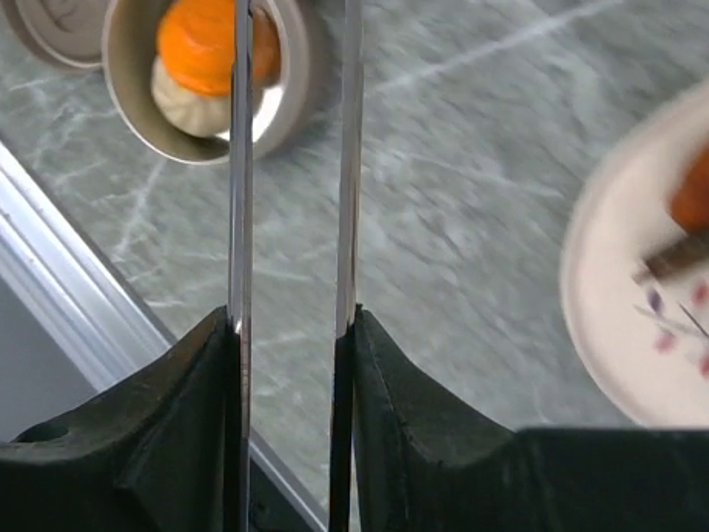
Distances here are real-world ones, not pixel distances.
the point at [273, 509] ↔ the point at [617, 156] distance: 33.5 cm
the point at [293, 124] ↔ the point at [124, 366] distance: 25.1 cm
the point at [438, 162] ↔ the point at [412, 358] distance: 12.3 cm
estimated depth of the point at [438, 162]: 33.9 cm
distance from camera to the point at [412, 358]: 38.2 cm
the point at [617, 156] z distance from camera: 30.0 cm
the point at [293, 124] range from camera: 32.1 cm
